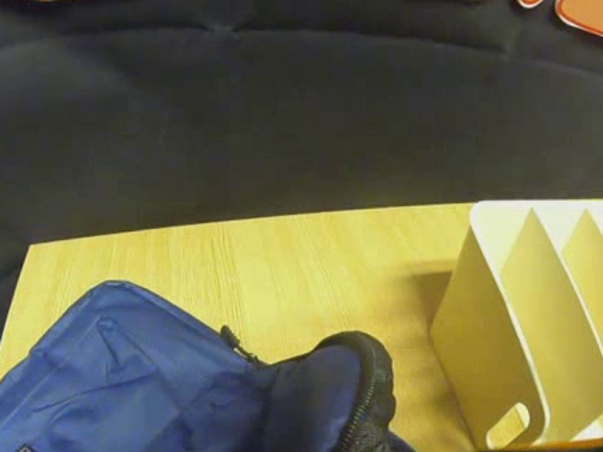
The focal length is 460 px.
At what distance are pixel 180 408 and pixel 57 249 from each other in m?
0.39

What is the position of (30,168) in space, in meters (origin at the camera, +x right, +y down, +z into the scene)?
(-0.339, -0.095, 0.496)

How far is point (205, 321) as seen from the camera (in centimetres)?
51.2

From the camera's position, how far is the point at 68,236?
1.970 feet

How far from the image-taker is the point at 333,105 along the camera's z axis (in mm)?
520

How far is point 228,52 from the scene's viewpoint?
0.45 m

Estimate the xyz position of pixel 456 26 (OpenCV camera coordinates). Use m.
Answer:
(0.171, -0.261, 0.442)

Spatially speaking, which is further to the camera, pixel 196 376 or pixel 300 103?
pixel 300 103

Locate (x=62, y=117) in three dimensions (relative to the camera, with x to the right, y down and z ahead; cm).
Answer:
(-27.3, -15.2, 46.2)

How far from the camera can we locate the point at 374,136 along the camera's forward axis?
22.26 inches

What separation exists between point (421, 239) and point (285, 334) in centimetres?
26.0

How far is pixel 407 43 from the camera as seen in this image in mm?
460

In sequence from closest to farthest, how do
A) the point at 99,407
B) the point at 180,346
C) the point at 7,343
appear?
the point at 99,407
the point at 180,346
the point at 7,343

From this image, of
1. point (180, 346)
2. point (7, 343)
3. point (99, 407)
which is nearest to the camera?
point (99, 407)

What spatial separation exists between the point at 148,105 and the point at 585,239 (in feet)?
1.67

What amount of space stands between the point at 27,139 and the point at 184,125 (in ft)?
0.64

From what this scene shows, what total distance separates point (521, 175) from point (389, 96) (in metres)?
0.29

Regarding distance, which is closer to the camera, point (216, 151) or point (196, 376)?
point (196, 376)

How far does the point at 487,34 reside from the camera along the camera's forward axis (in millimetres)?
452

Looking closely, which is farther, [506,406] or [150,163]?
[150,163]

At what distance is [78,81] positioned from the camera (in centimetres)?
43.4

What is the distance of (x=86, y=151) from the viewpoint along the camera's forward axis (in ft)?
1.66

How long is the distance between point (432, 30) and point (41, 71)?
42.6 cm
